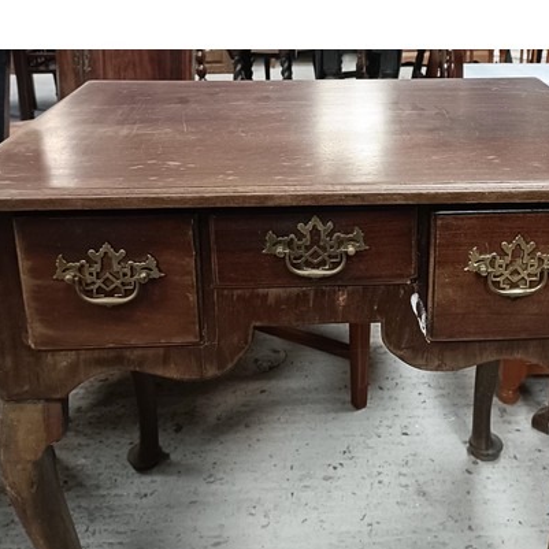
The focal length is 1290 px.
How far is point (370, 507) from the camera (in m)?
2.031
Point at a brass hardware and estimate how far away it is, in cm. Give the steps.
Position in the image: (107, 275)
Endpoints: (54, 275), (162, 275)
Apparent size = 162 - 54 = 108 px
Actual size ~ 12.0 cm
Depth = focal length * actual size / apparent size = 1290 * 12.0 / 108 = 143.3 cm
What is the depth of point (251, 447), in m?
2.219
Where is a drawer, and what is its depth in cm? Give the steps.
Position in the image: (315, 248)
Endpoints: (214, 251), (414, 245)
Apparent size = sqrt((414 - 214)**2 + (251 - 245)**2) = 200 px
Actual size ~ 22.3 cm
Depth = focal length * actual size / apparent size = 1290 * 22.3 / 200 = 143.8 cm
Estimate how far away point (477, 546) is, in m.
1.938
